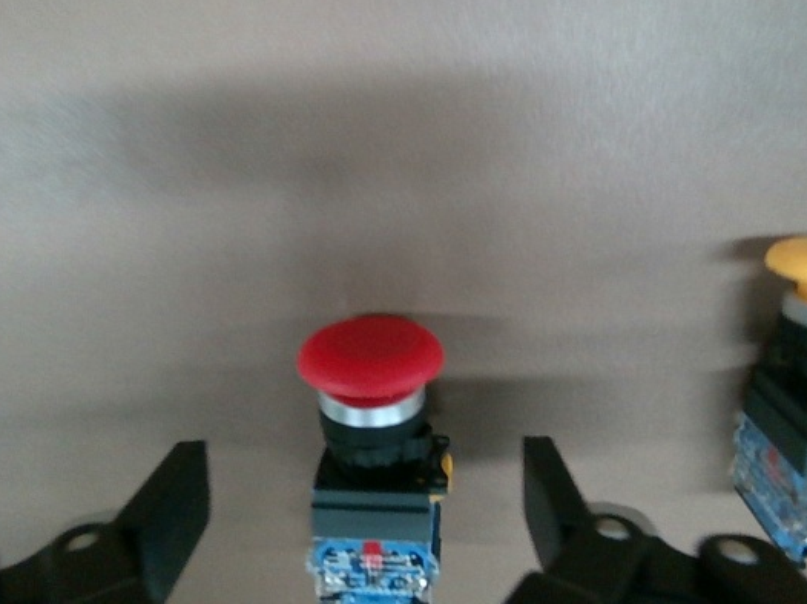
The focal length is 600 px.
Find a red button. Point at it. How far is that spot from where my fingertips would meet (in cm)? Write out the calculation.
Where the fingertips would meet: pixel (364, 454), depth ≈ 16.4 cm
Red button: pixel (367, 359), depth ≈ 15.2 cm
Forward = object depth - fingertip depth = 15.2 - 16.4 = -1.2 cm
Right of the fingertips ≈ 0.1 cm
Down from the fingertips ≈ -2.9 cm
Straight-line distance = sqrt(forward^2 + right^2 + down^2) = sqrt((-1.2)^2 + 0.1^2 + (-2.9)^2) = 3.1 cm
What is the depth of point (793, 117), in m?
0.151
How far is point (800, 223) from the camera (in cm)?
15.7
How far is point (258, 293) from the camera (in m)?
0.177
